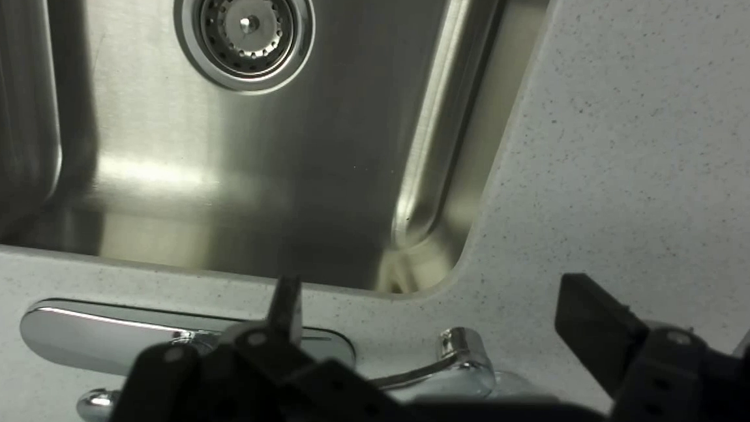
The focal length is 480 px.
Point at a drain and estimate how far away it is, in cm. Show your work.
Location: (244, 30)
Edges: (180, 42), (311, 42)
Apparent size = 311 − 180 = 131 px
True size ≈ 11.6 cm
Distance = focal length × true size ÷ apparent size = 480 × 11.6 ÷ 131 = 42.5 cm
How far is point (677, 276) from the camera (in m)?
0.366
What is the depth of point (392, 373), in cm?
40.5
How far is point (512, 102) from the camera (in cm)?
31.0
